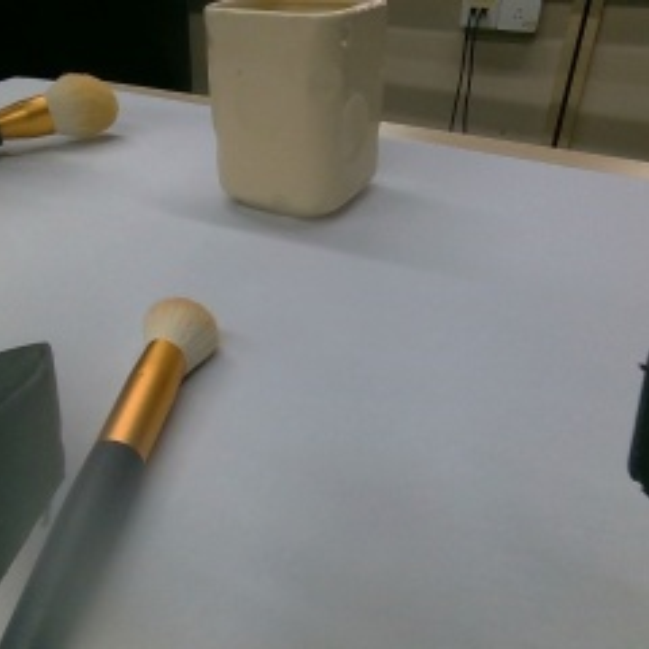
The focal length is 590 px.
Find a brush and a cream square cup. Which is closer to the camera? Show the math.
Brush: pixel (125, 434), depth ≈ 18.3 cm
Cream square cup: pixel (296, 104), depth ≈ 29.9 cm
Comparison: 18.3 < 29.9
Answer: brush
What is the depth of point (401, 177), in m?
0.392
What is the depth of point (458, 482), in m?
0.185
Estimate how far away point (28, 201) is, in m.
0.373
